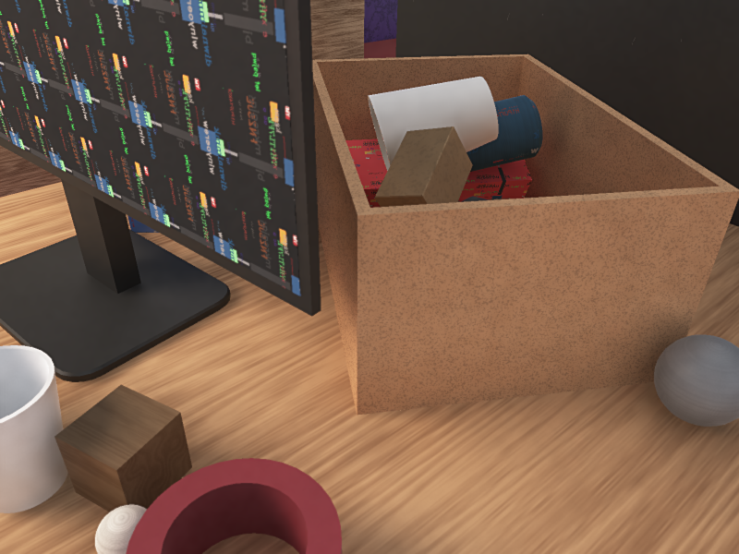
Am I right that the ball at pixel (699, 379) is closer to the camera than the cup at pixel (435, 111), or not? Yes.
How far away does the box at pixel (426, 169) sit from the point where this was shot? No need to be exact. 0.48 m.
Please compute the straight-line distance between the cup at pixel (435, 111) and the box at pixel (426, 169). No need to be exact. 0.09 m.
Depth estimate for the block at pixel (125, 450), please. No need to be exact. 0.37 m.
